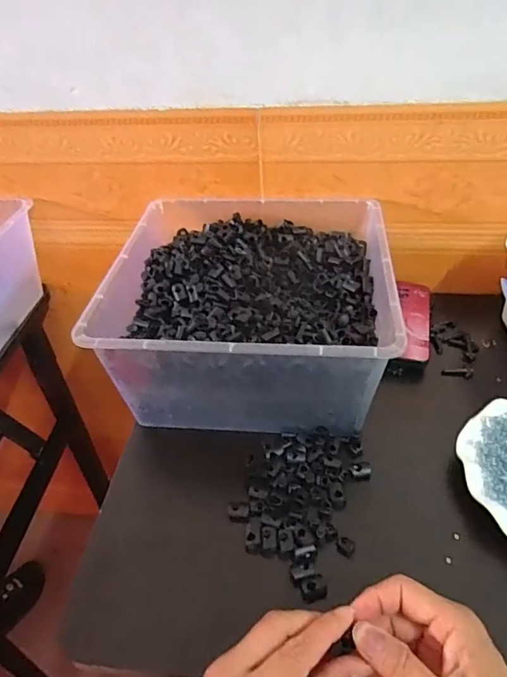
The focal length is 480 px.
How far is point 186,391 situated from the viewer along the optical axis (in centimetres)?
47.4

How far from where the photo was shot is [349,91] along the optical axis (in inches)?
21.46

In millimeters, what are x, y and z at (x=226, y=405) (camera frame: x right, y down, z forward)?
(-27, 67, 484)

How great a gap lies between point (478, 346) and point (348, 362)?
0.252m

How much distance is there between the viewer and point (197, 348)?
42.4 cm

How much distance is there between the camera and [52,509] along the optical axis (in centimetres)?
111.1

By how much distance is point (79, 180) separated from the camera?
2.119 ft

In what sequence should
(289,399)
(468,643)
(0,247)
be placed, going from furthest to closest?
(0,247) → (289,399) → (468,643)

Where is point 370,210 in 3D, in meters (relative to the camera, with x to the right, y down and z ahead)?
(0.146, -0.159, 0.598)

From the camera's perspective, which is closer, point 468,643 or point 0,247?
point 468,643

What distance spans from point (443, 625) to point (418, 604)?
18mm

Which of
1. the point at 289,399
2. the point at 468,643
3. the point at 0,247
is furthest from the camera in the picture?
the point at 0,247

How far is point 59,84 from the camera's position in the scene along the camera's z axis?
58.8 centimetres

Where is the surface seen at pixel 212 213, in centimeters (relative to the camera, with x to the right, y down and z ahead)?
(-5.6, -16.8, 64.7)

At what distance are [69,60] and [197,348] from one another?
41.4 centimetres

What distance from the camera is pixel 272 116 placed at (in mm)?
563

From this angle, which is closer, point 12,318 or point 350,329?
point 350,329

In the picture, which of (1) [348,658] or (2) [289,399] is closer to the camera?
(1) [348,658]

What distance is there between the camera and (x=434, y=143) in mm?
560

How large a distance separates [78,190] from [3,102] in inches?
5.65

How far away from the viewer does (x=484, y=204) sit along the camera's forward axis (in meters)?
0.606

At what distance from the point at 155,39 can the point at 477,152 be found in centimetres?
40.0

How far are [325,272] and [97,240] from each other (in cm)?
34.7
